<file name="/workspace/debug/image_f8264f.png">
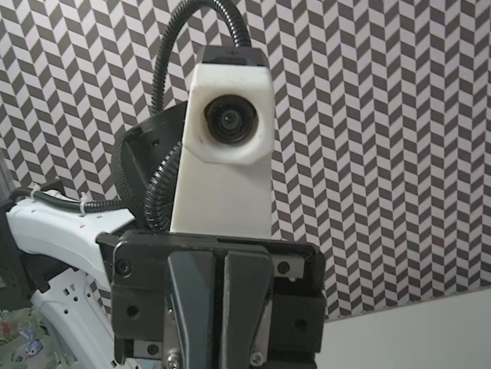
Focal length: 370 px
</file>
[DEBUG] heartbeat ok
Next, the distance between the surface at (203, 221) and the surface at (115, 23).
54.1 cm
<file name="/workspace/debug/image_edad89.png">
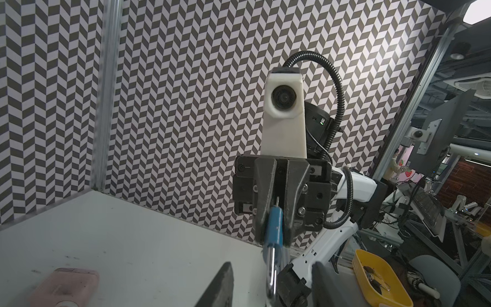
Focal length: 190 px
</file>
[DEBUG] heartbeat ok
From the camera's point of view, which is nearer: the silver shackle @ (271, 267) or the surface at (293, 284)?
the silver shackle @ (271, 267)
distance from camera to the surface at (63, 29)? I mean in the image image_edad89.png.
57.6 cm
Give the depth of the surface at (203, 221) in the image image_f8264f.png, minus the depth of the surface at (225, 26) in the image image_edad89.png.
-46.9 cm
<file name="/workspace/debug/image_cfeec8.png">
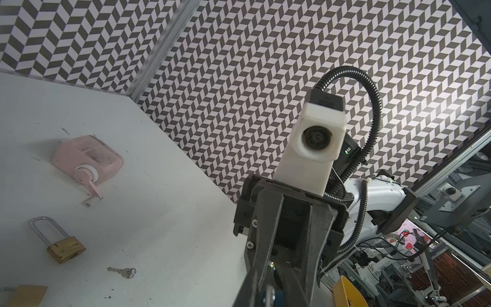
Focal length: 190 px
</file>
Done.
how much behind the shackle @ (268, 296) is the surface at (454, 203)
45.6 cm
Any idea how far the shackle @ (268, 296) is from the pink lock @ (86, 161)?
41.7 cm
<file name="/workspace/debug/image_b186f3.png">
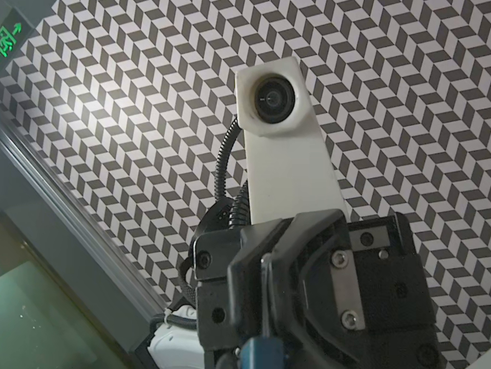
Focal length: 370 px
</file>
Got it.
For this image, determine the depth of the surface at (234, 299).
10.6 cm
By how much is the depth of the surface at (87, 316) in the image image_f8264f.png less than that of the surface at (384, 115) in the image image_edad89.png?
17.5 cm
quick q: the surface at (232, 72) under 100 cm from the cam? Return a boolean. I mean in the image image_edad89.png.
true
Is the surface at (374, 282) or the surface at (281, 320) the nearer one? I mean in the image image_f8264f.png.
the surface at (281, 320)
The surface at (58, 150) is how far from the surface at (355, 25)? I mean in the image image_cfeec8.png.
82.9 cm
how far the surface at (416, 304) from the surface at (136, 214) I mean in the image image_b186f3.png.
63.0 cm
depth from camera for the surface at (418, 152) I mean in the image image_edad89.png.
59.4 cm
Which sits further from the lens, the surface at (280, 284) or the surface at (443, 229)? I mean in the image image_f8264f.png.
the surface at (443, 229)
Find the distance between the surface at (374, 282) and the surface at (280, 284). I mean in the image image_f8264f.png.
68.7 cm
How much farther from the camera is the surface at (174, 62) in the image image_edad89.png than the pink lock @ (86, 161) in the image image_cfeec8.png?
31.1 cm
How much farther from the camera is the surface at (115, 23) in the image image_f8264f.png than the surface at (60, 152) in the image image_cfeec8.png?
22.4 cm
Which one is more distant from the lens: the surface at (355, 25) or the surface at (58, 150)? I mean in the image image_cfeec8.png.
the surface at (355, 25)
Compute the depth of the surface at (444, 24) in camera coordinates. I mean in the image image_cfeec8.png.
55.5 cm
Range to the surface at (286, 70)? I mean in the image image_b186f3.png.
17.5 cm
